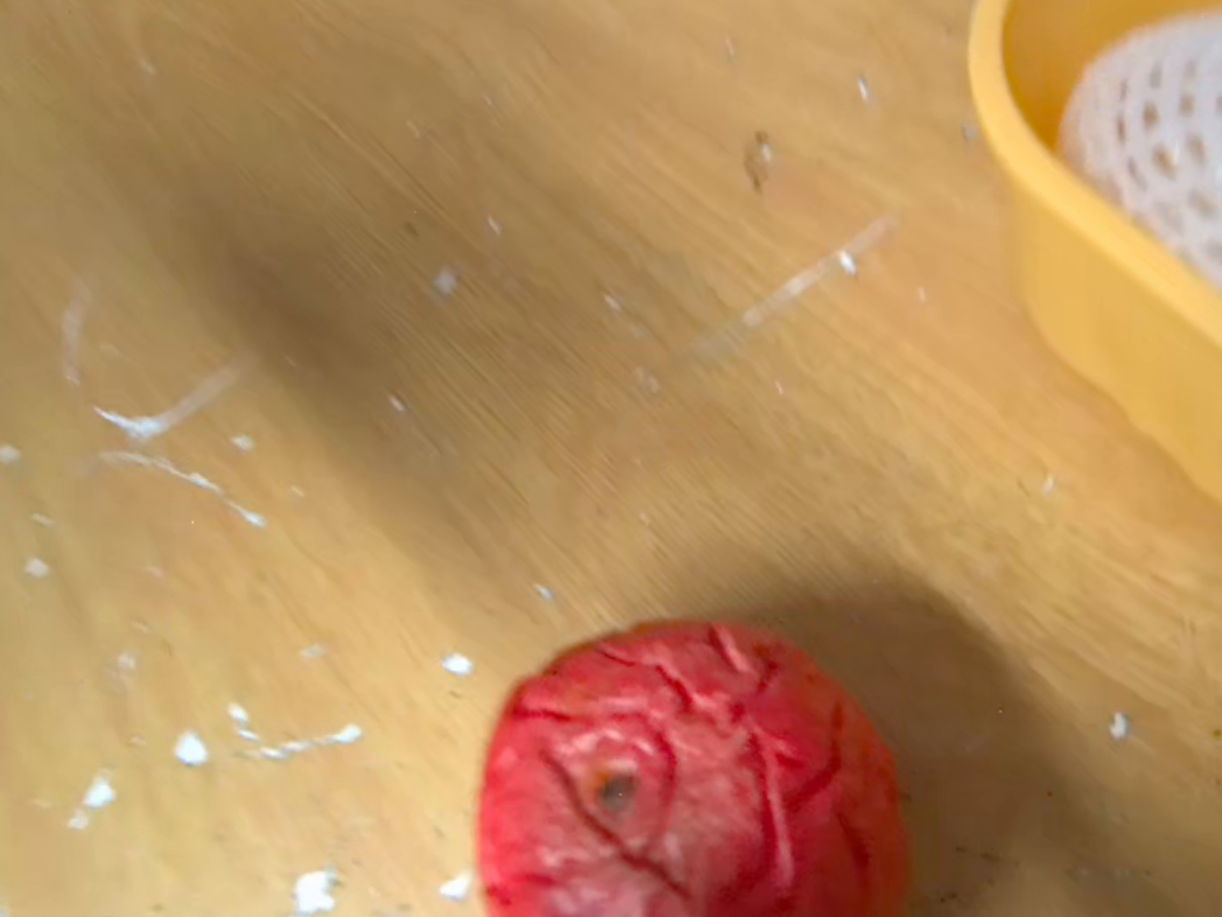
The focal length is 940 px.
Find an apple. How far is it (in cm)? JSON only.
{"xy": [689, 868], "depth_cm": 12.4}
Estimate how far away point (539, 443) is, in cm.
23.6
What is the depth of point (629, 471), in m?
0.225
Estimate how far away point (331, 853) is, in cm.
20.4
